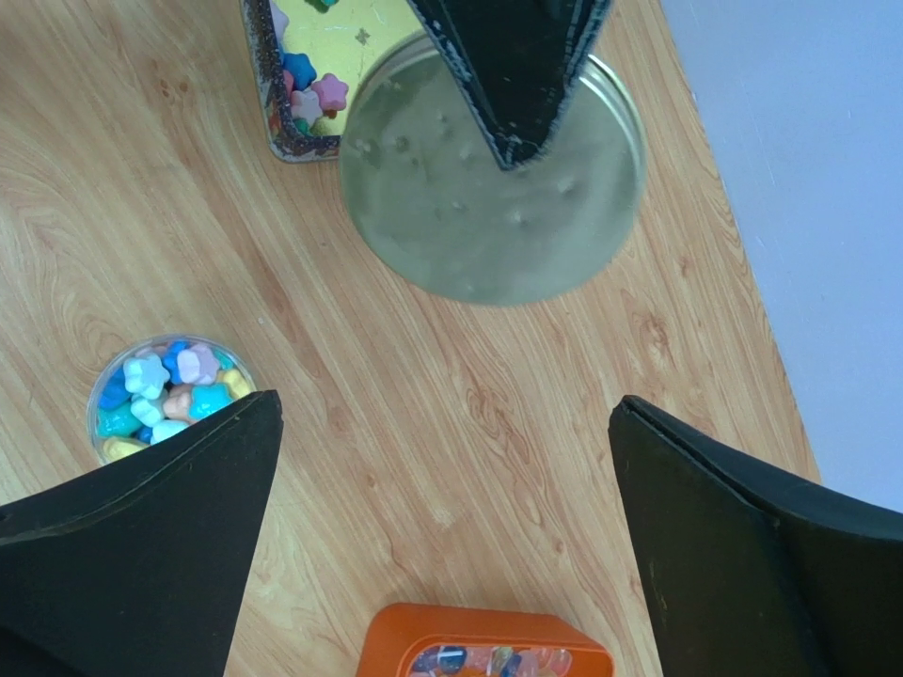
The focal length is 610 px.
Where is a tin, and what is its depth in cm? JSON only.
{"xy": [496, 236], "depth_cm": 16.9}
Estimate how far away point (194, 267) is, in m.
0.36
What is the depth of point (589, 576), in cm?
51.9
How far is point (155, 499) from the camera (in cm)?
8.7
